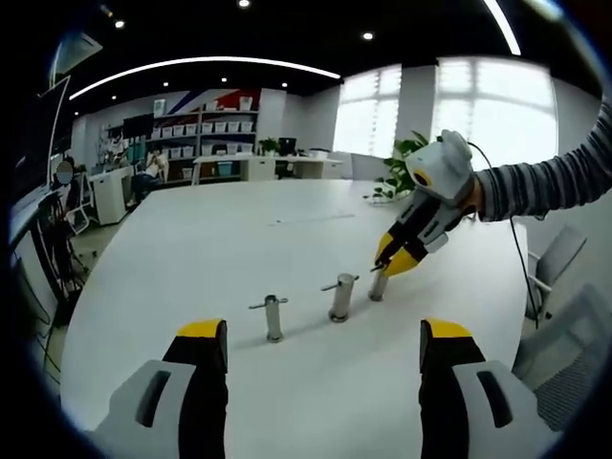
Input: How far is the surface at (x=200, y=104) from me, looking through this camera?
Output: ~380.2 cm
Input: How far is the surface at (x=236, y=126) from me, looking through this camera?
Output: ~417.1 cm
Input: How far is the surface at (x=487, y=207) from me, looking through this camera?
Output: ~19.4 cm
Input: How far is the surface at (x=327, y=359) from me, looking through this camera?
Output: ~19.0 cm
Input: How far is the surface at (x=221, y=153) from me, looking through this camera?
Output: ~424.9 cm
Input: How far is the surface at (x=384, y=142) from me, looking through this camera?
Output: ~302.6 cm
